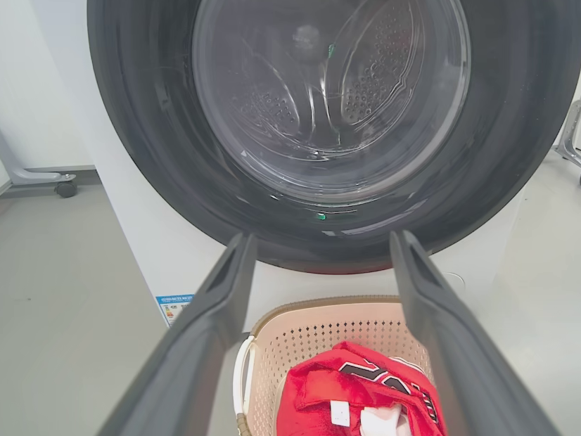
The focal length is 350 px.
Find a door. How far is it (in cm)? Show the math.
Pixel: (149, 111)
Edges: (104, 104), (569, 104)
Span in pixels = 569 − 104 = 465 px
Actual span ≈ 46.3 cm
Distance from the camera = focal length × actual span ÷ span in pixels = 350 × 46.3 ÷ 465 = 34.8 cm
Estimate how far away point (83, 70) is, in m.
0.365
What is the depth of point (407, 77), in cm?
42.5
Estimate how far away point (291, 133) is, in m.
0.469
